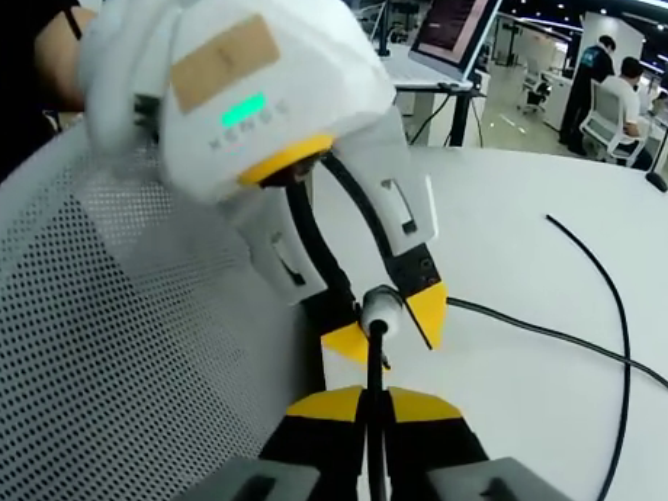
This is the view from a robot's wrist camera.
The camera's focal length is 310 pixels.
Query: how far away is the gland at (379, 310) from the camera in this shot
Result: The depth is 135 mm.
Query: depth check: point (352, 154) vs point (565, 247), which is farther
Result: Point (565, 247) is more distant.
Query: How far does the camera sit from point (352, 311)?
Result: 138 mm, roughly.
